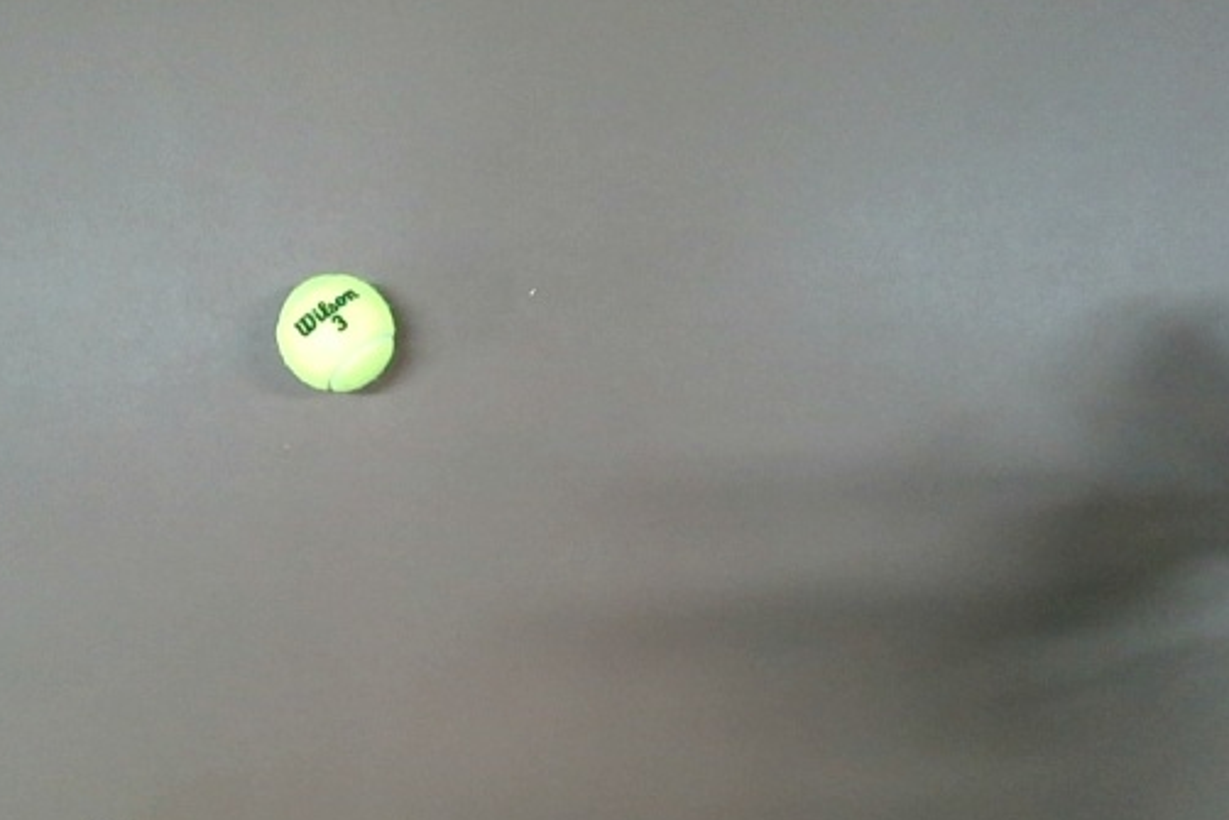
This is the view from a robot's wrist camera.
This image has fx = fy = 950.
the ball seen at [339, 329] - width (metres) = 0.069
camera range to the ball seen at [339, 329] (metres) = 0.536
